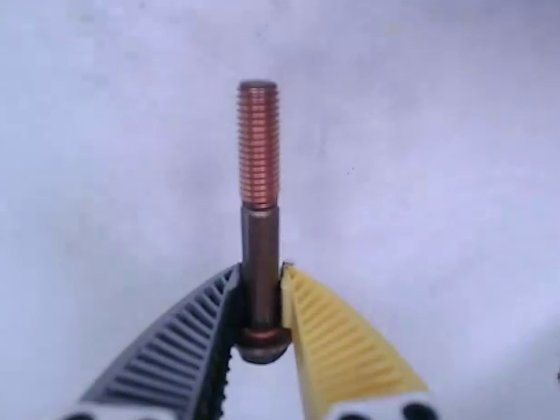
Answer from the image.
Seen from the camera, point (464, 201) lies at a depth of 16.5 cm.
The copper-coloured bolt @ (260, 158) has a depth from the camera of 10.9 cm.
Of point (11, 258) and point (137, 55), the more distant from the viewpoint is point (11, 258).
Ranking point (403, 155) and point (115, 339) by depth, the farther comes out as point (115, 339).
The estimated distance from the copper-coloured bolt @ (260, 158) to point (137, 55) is 6.8 cm.
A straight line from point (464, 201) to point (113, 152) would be 13.8 cm long.
